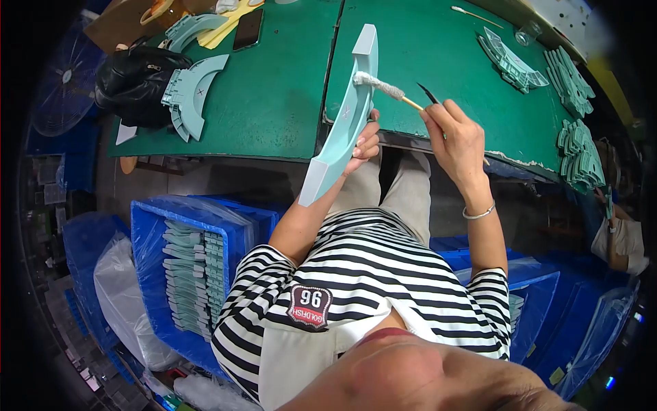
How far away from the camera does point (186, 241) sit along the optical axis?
70.5cm

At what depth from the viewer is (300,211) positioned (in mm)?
370

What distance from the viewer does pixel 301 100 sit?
42.6cm

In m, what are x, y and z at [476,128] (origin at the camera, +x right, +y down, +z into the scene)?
(0.184, -0.105, 0.217)

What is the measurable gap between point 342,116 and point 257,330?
26.7 centimetres

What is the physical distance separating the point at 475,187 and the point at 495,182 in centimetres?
103.7

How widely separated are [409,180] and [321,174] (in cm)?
48.7

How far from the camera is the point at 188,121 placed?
0.402 meters

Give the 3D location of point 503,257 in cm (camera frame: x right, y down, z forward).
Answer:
(30.2, 8.8, 28.5)

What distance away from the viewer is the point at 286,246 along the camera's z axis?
0.373m

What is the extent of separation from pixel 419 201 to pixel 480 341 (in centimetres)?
50.1

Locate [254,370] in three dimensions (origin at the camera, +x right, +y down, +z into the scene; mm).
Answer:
(-76, 148, 140)

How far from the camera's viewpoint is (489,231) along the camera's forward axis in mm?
274

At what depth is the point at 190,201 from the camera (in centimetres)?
65.6

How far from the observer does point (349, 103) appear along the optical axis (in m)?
0.260

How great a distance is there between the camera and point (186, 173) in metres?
1.199
